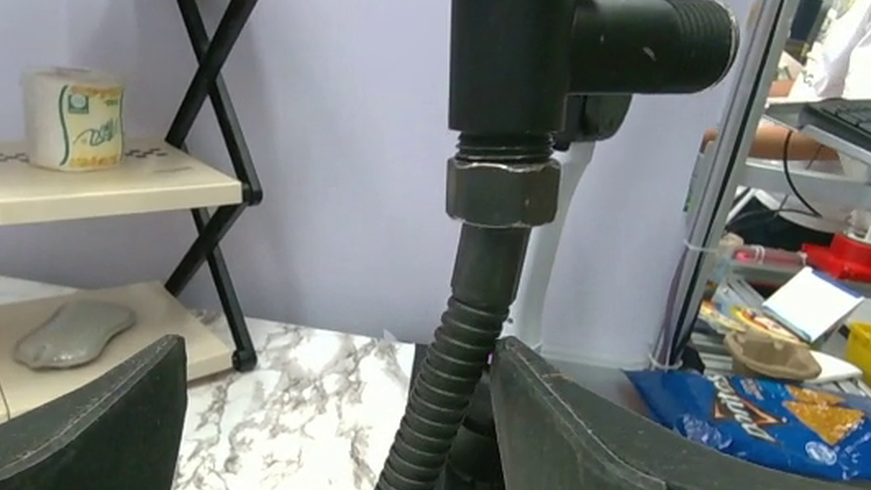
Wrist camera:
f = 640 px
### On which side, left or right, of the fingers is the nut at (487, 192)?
From what I can see, right.

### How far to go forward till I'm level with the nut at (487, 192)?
Around 0.9cm to go.

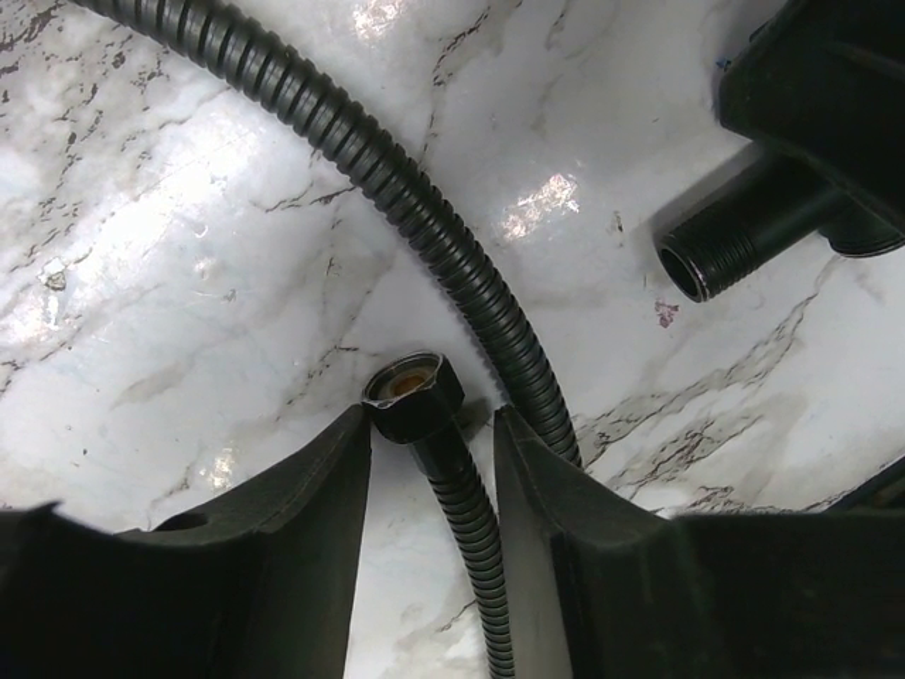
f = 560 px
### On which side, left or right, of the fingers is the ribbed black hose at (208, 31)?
From what I can see, left.

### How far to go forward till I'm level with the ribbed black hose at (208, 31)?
Around 3.5cm to go.

